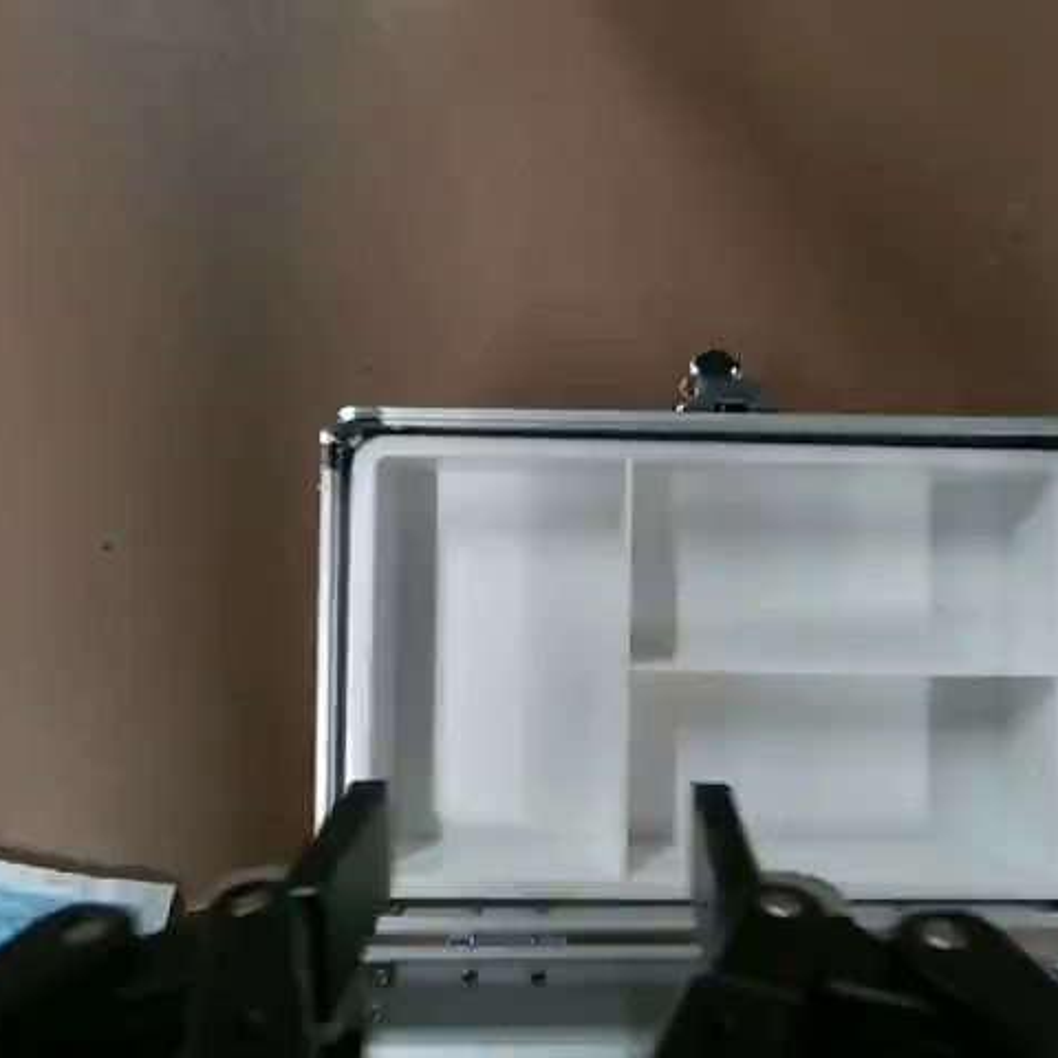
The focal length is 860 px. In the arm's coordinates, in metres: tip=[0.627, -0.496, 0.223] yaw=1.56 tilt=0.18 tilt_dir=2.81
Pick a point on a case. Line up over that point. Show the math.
Case: at (851, 618)
Where the gripper would land: (548, 703)
Gap right in the picture ≈ 0.108 m
Gap up in the picture ≈ 0.029 m
Picture right, in the arm's axes = (cos(yaw), sin(yaw)) = (cos(1.56), sin(1.56)) = (0.011, 1.000)
Picture up, in the arm's axes = (-sin(yaw), cos(yaw)) = (-1.000, 0.011)
Move = gap right * picture right + gap up * picture up = 0.108 * (0.011, 1.000) + 0.029 * (-1.000, 0.011) = (-0.028, 0.108) m
Goal = tip + move = (0.627, -0.496) + (-0.028, 0.108) = (0.599, -0.388) m
Distance to move = sqrt((-0.028)^2 + 0.108^2) = 0.112 m
Already lined up (within 0.02 m)? 0.112 >= 0.02, so no
